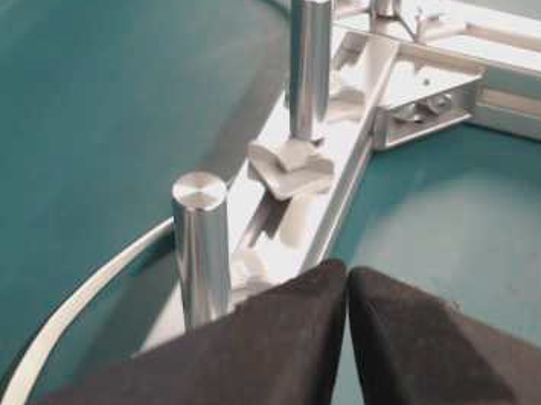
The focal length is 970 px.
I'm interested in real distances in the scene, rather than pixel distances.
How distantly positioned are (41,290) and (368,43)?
14.1cm

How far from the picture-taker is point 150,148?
0.339 m

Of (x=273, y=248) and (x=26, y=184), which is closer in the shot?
(x=273, y=248)

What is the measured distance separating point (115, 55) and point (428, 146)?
126 mm

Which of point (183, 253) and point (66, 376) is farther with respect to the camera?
point (66, 376)

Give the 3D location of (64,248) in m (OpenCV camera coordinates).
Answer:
(-0.063, 0.014, 0.303)

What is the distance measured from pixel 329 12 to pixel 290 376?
0.187 m

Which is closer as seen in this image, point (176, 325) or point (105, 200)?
point (176, 325)

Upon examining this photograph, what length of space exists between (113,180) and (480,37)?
14.1 cm

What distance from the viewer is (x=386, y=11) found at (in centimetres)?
35.2

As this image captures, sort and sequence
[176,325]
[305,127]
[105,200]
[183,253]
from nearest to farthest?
[183,253], [176,325], [305,127], [105,200]

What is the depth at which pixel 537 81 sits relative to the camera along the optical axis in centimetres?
33.6

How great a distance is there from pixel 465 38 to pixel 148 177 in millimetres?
124

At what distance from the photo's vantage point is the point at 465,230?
0.313m

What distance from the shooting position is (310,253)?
265 millimetres

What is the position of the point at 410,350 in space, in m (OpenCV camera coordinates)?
(0.016, 0.017, 0.113)

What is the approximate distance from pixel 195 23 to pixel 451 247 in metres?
0.151

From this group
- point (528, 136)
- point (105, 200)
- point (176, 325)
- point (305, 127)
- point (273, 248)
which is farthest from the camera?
point (528, 136)

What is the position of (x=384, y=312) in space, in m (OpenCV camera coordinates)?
(0.015, 0.015, 0.129)

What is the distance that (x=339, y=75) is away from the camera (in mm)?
325

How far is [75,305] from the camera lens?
0.909 feet

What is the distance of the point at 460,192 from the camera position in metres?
0.326

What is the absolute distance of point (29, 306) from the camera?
287 mm
